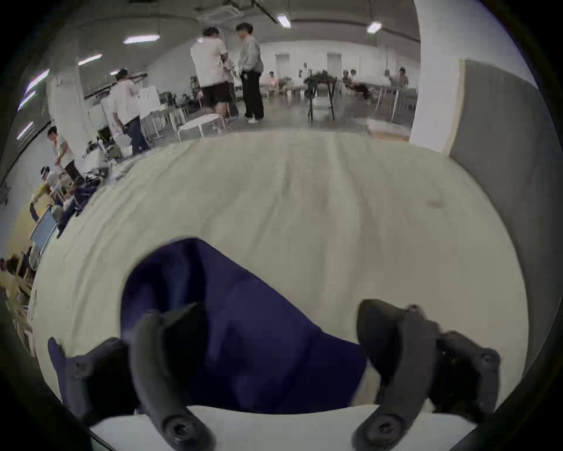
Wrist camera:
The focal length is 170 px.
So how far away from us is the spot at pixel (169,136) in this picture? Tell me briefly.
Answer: Depth: 9.5 feet.
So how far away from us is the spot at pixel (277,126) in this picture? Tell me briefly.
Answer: Depth: 7.0 feet.
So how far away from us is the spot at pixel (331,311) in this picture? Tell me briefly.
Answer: Depth: 0.4 feet.
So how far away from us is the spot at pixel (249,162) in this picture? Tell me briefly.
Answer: Depth: 1.0 feet.
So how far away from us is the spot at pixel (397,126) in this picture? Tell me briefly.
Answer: Depth: 7.3 feet.
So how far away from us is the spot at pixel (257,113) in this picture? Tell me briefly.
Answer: Depth: 7.2 feet.
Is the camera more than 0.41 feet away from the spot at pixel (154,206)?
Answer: yes
